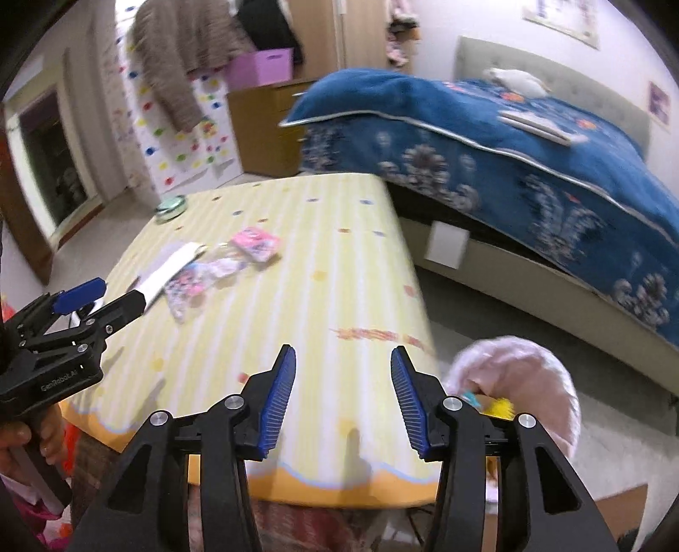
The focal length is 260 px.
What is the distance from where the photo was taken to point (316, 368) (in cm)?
19.9

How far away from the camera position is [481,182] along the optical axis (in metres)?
0.409

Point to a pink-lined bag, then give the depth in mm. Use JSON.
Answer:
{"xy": [522, 374], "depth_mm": 372}

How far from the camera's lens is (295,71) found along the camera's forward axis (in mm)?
1210

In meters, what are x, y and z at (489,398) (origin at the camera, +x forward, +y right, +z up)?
(0.417, 0.283, -0.213)

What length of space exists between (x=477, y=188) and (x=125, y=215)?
2.274 metres

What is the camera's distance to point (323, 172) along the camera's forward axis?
60.7 cm

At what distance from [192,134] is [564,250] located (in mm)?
1717

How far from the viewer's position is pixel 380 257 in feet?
0.961

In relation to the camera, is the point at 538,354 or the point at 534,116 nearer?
the point at 538,354

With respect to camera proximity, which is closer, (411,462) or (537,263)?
(411,462)

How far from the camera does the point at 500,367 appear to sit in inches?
15.12

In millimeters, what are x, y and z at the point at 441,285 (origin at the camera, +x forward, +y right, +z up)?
(808, 321, 10)

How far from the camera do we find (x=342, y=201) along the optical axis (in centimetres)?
37.8

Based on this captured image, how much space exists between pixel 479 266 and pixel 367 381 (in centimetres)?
49.5

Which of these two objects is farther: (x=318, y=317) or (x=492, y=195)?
(x=492, y=195)

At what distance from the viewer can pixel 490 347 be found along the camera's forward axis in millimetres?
362

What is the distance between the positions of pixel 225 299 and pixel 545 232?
0.535 m
